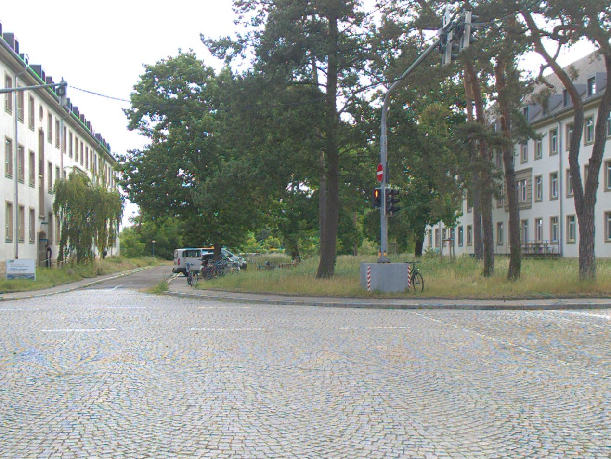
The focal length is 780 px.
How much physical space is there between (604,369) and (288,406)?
538 centimetres

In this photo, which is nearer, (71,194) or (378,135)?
(378,135)

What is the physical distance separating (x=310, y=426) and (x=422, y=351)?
5.80m

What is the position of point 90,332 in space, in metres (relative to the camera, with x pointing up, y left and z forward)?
(-1.91, 4.17, 14.83)

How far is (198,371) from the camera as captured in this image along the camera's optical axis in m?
9.96

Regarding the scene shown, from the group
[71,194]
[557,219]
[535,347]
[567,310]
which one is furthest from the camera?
[557,219]

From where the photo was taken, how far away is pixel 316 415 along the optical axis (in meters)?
7.38

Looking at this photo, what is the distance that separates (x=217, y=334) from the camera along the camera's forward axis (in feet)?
47.9

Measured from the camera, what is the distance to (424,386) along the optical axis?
9.09 metres

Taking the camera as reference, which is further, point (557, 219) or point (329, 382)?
point (557, 219)

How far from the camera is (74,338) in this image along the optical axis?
45.7ft

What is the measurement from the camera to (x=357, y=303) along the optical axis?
23749 mm

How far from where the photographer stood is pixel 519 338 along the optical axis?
14.4 meters

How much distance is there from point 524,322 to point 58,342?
10216mm

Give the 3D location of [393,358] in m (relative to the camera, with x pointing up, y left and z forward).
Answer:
(-1.82, -1.30, 11.56)

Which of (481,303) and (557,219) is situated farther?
(557,219)

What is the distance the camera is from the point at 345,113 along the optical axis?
105 feet

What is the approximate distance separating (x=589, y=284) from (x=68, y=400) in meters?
21.2

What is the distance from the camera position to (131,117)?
1779 inches

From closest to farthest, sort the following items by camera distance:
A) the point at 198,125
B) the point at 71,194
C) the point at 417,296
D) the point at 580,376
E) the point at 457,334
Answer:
1. the point at 580,376
2. the point at 457,334
3. the point at 417,296
4. the point at 198,125
5. the point at 71,194

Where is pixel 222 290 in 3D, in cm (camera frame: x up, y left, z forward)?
(-222, 321, 2986)

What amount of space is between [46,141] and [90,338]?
4331cm

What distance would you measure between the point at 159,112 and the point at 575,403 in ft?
129
